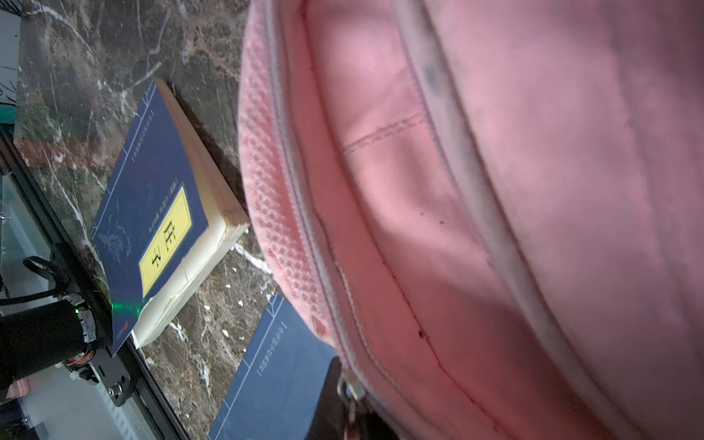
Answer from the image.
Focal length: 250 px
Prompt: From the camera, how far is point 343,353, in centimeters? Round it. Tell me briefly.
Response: The distance between the lens and point 343,353 is 9 cm.

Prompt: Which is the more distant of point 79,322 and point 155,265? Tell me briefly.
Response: Between point 79,322 and point 155,265, the more distant from the lens is point 79,322.

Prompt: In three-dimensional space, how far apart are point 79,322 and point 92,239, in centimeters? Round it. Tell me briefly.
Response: The estimated distance from point 92,239 to point 79,322 is 9 cm.

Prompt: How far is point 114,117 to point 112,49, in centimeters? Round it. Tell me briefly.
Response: The actual distance between point 114,117 and point 112,49 is close to 5 cm.

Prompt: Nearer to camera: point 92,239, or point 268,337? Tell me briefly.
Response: Of the two, point 92,239 and point 268,337, the one nearest the camera is point 268,337.

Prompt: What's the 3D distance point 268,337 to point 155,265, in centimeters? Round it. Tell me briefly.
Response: Measured point to point, point 268,337 and point 155,265 are 10 cm apart.

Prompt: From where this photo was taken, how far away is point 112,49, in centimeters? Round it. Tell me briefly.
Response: From the viewpoint of this photo, point 112,49 is 22 cm away.

